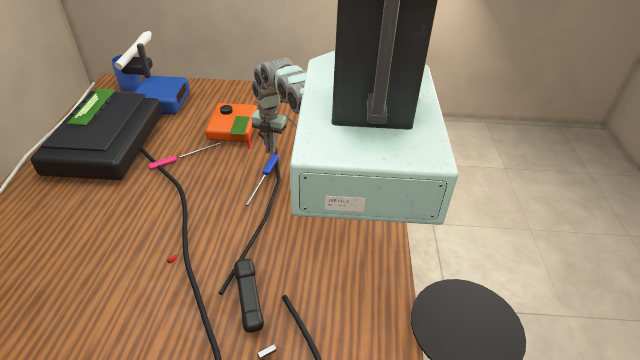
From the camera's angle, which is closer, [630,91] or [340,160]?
[340,160]

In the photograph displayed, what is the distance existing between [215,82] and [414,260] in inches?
53.59

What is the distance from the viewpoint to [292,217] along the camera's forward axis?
1.469 meters

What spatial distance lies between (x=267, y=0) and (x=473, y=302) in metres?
2.362

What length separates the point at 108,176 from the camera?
1.561m

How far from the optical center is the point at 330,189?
0.535 meters

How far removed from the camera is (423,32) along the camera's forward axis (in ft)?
1.604

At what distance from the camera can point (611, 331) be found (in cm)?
199.8

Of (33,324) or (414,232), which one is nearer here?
(33,324)

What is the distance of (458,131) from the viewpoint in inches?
125.88

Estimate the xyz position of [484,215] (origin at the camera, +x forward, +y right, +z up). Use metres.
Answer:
(2.546, 0.960, -0.207)

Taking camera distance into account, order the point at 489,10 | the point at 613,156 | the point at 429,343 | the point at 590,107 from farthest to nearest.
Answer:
the point at 590,107 > the point at 613,156 > the point at 489,10 > the point at 429,343

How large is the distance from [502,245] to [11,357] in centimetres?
218.5

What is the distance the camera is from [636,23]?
281.1 cm

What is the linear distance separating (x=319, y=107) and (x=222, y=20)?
103.55 inches

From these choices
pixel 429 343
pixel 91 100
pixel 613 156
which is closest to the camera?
pixel 429 343

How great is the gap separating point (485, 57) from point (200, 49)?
6.565ft

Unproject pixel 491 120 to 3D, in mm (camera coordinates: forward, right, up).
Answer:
(3321, 1306, 453)

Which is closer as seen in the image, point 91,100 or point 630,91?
point 91,100

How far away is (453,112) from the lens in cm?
331.9

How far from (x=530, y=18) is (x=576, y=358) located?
2065mm

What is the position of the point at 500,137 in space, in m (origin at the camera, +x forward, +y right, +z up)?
(3.153, 1.305, 0.307)

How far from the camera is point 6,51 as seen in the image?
2.485m
